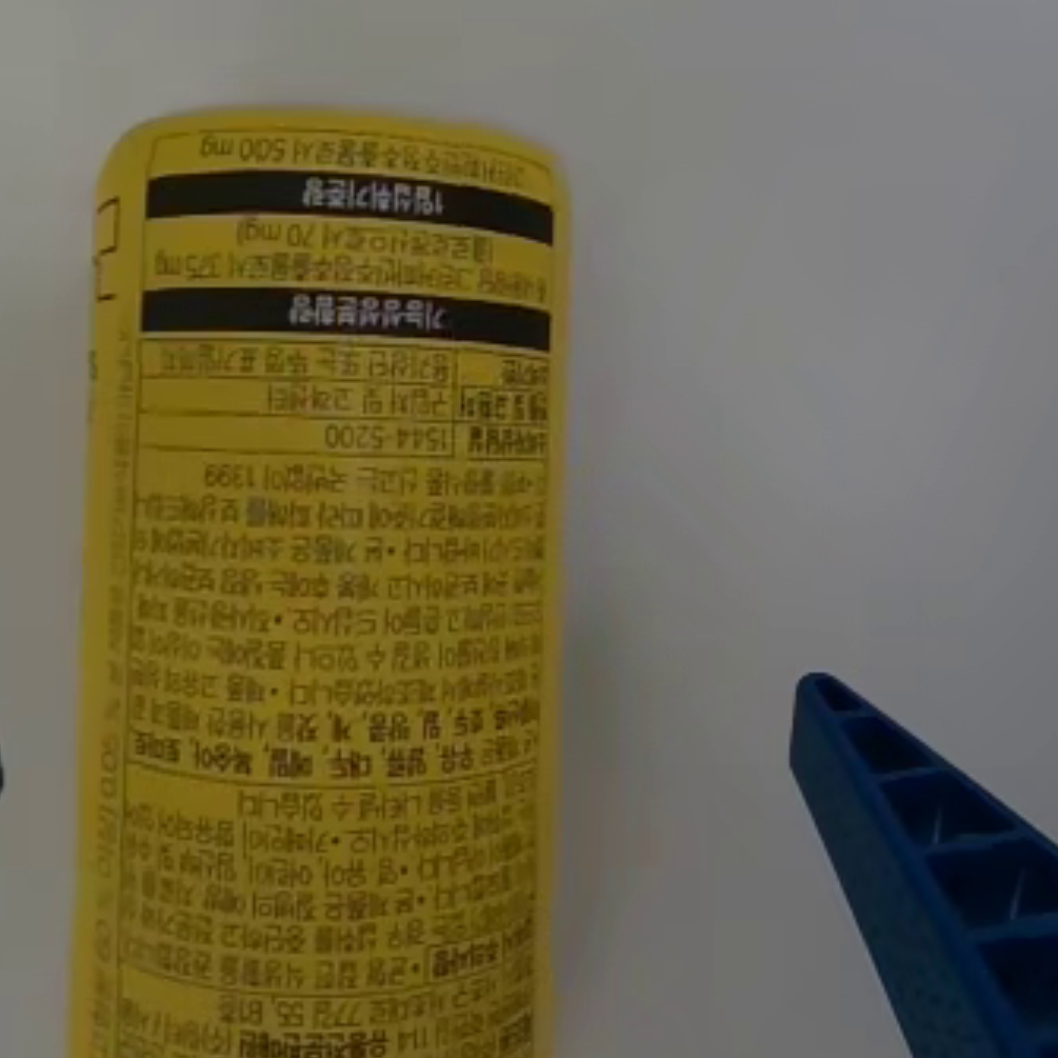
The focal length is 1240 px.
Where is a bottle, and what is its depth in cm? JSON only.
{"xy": [317, 718], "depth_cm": 13.6}
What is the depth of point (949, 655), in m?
0.193
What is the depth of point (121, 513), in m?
0.147
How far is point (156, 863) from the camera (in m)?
0.140
